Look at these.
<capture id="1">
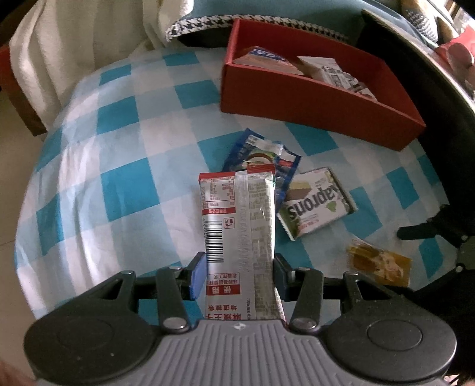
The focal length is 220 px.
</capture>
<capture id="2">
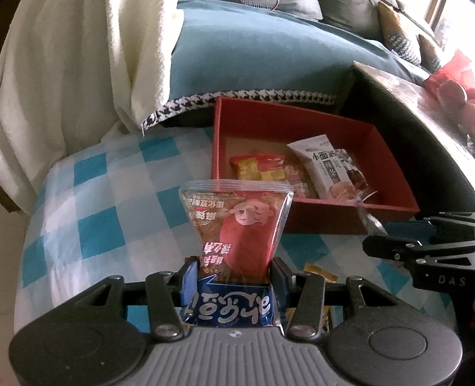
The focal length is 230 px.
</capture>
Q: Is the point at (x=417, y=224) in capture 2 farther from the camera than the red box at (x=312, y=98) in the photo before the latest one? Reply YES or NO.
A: NO
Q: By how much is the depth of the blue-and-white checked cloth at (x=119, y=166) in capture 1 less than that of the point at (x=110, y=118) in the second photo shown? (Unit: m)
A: 0.102 metres
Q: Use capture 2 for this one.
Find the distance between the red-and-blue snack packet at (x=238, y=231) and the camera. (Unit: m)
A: about 0.151 metres
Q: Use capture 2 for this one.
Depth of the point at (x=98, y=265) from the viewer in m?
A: about 0.213 metres
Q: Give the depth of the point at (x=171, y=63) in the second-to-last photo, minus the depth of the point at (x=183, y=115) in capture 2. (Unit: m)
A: -0.071 metres
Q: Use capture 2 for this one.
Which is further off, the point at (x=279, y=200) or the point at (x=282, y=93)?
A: the point at (x=282, y=93)
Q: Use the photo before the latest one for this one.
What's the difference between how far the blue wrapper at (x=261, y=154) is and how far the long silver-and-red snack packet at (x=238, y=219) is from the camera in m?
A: about 0.058 metres
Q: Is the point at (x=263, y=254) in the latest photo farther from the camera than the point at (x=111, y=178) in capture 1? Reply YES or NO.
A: NO
